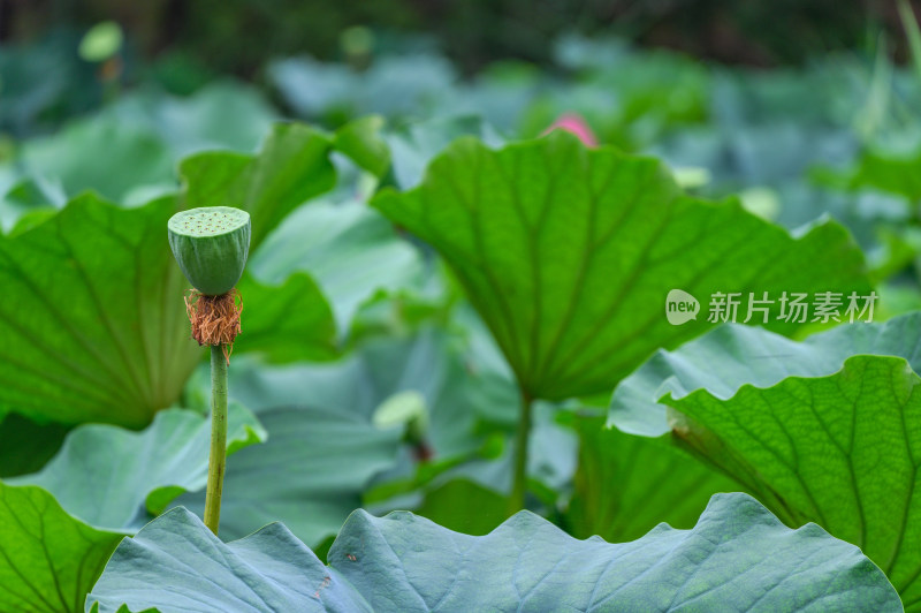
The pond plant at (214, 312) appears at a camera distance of 1.29 metres.
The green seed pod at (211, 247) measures 0.07 metres across.
